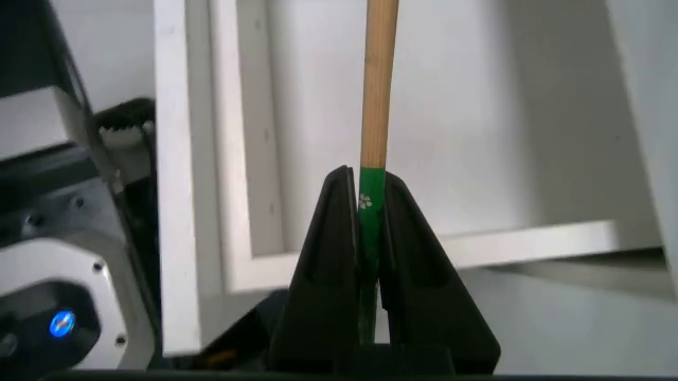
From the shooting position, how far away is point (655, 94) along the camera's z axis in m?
0.146

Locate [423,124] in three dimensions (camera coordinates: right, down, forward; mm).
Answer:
(82, -64, 338)

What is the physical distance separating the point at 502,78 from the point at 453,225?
0.157 m

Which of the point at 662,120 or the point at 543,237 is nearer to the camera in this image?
the point at 662,120

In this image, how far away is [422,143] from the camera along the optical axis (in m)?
0.334

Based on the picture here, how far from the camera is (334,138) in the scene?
1.091ft

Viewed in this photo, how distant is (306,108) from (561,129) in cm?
24.6

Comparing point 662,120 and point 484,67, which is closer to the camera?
point 662,120

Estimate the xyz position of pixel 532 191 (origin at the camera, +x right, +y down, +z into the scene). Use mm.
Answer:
(181, 1, 322)

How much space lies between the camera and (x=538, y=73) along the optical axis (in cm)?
34.1

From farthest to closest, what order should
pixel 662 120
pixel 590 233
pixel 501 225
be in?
pixel 501 225 → pixel 590 233 → pixel 662 120

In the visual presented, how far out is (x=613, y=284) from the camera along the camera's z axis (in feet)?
0.612

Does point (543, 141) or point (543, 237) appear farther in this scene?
point (543, 141)

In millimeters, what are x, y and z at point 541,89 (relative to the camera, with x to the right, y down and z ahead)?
(199, -99, 338)

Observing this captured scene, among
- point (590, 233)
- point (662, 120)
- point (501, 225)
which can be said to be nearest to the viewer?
point (662, 120)

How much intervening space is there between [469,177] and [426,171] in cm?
4.1

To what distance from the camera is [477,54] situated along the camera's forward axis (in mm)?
349

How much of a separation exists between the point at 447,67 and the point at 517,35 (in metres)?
0.080

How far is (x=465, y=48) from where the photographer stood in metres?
0.351

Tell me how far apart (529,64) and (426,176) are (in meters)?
0.156

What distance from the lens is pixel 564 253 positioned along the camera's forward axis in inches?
7.92

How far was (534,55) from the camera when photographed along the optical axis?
0.345 meters
